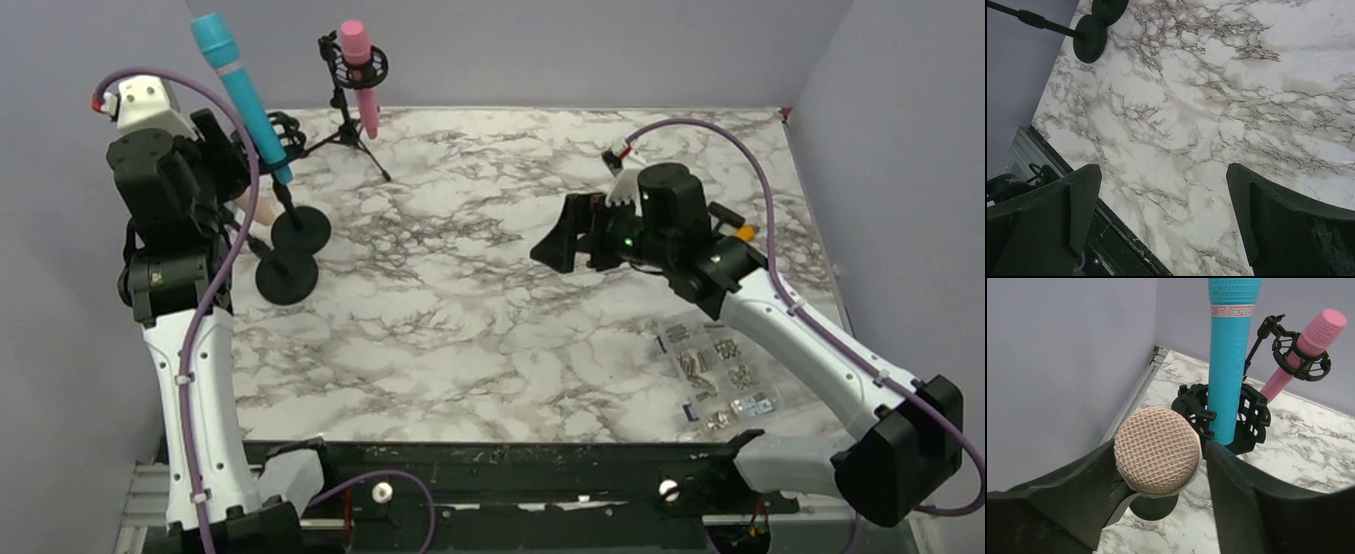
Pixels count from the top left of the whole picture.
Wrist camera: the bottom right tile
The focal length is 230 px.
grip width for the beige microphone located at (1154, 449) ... 49 millimeters
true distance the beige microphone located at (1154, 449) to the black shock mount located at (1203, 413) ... 91 millimeters
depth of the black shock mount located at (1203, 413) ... 210 millimeters
